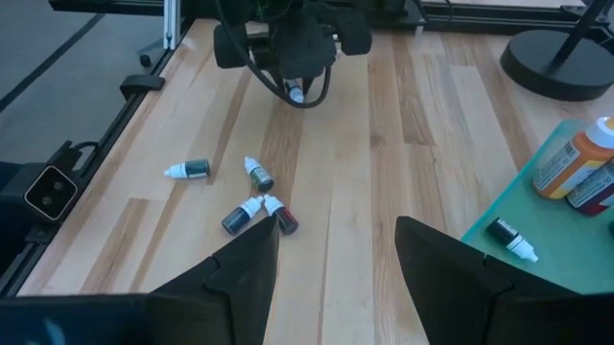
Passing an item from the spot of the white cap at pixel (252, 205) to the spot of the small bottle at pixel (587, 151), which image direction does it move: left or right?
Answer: right
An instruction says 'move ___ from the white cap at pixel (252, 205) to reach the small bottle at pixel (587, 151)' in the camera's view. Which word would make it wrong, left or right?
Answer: left
